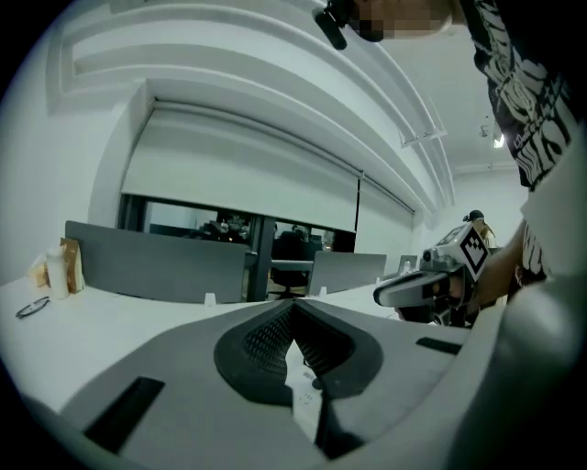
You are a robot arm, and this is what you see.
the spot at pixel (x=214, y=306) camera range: 45 centimeters
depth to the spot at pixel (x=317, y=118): 73 centimeters
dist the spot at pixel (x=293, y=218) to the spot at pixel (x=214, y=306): 67 centimeters
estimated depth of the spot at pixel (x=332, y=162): 106 centimeters
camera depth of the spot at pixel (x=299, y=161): 92 centimeters
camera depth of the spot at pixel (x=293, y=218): 92 centimeters
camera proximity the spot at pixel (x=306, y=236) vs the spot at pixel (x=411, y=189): The spot at pixel (x=306, y=236)
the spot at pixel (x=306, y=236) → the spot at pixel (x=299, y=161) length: 55 centimeters
